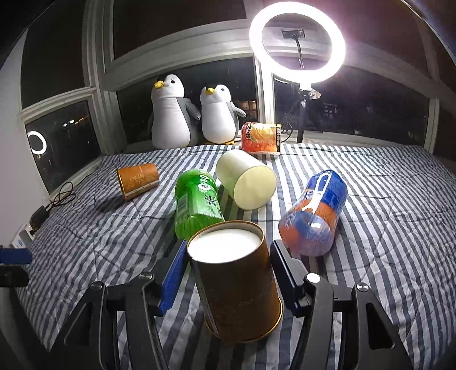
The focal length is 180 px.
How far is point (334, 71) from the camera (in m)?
0.320
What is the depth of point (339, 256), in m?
0.180
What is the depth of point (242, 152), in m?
0.292
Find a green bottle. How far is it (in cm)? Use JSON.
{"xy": [198, 211], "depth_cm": 19.1}
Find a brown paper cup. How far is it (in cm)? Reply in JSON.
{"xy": [140, 179], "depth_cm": 32.9}
